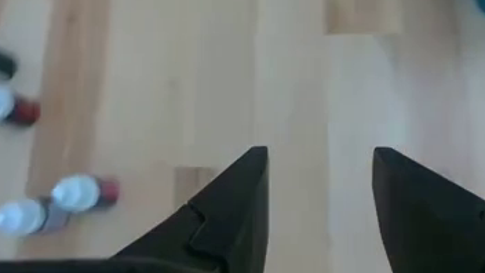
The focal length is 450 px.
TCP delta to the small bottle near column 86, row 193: 10.7 centimeters left; 7.3 centimeters down; 9.5 centimeters forward.
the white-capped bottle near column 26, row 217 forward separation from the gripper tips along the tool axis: 8.8 centimeters.
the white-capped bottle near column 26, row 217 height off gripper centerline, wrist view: 8.3 centimeters down.
